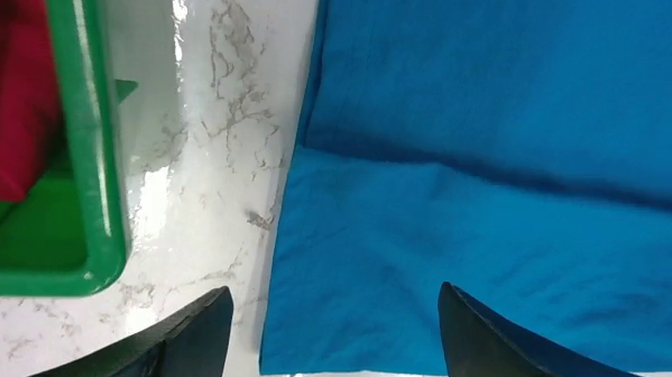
What's the approach distance from the fingertips to the blue cloth at x=495, y=132? In inches, please. No need to be exact.
4 in.
The green basket at x=56, y=244 sits on which side of the fingers, left or right?
Left.
Work out how far left or right the blue cloth at x=495, y=132 is from the claw. In inches, please. No need to be exact.
Right: 3 in.
After a 1 in push forward along its pointing axis, is the end effector still shy of the green basket at x=56, y=244? (yes/no)
No.
